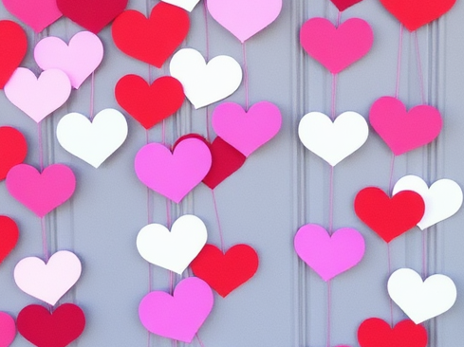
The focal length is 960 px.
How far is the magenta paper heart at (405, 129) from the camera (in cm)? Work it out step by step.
Edge pixels: (369, 120), (442, 120)
Physical size ≈ 11.1 cm
Size in pixels = 442 − 369 = 73 px
Depth = focal length × physical size ÷ size in pixels = 960 × 11.1 ÷ 73 = 146.0 cm
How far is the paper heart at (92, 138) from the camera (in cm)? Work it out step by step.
Edge pixels: (56, 135), (127, 135)
Physical size ≈ 10.8 cm
Size in pixels = 127 − 56 = 71 px
Depth = focal length × physical size ÷ size in pixels = 960 × 10.8 ÷ 71 = 146.0 cm
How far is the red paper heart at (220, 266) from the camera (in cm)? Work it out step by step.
Edge pixels: (250, 246), (214, 291)
Physical size ≈ 8.9 cm
Size in pixels = √((250 − 214)² + (291 − 246)²) = 58 px
Depth = focal length × physical size ÷ size in pixels = 960 × 8.9 ÷ 58 = 147.3 cm
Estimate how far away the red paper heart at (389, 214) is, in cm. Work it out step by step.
Edge pixels: (354, 207), (425, 207)
Physical size ≈ 10.9 cm
Size in pixels = 425 − 354 = 71 px
Depth = focal length × physical size ÷ size in pixels = 960 × 10.9 ÷ 71 = 147.4 cm
